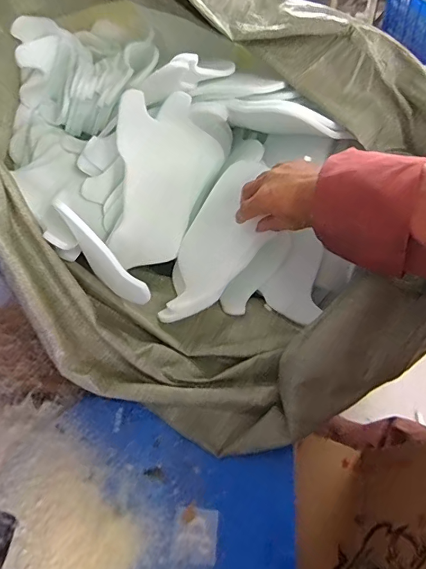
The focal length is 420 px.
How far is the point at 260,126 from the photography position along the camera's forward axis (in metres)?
0.635

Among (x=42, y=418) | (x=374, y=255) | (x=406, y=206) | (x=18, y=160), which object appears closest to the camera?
(x=406, y=206)

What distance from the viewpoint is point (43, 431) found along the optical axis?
0.524m

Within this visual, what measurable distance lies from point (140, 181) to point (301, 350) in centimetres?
30.6

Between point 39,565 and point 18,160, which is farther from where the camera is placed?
point 18,160

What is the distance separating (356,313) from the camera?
45.1 cm

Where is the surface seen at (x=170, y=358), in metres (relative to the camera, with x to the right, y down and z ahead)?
(-0.052, 0.087, 0.522)

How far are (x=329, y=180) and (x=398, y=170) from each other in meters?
0.062

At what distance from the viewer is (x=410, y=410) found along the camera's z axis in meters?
1.167

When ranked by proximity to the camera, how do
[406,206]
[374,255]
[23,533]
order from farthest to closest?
[23,533] → [374,255] → [406,206]

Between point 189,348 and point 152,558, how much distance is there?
0.211 meters

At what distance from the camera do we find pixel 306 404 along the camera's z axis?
17.67 inches

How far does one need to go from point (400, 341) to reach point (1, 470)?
470mm

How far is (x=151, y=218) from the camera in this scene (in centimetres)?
60.5

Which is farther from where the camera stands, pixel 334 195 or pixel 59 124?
pixel 59 124

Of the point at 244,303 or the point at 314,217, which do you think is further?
the point at 244,303

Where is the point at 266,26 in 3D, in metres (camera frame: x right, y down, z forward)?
(0.073, -0.347, 0.537)

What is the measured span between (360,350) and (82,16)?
25.50 inches

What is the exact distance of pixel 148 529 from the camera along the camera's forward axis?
18.55 inches

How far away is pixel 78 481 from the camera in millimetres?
497

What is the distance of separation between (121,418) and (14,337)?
20.0cm

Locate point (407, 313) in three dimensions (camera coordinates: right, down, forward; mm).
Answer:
(204, 29, 451)

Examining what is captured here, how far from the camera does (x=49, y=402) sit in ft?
1.787
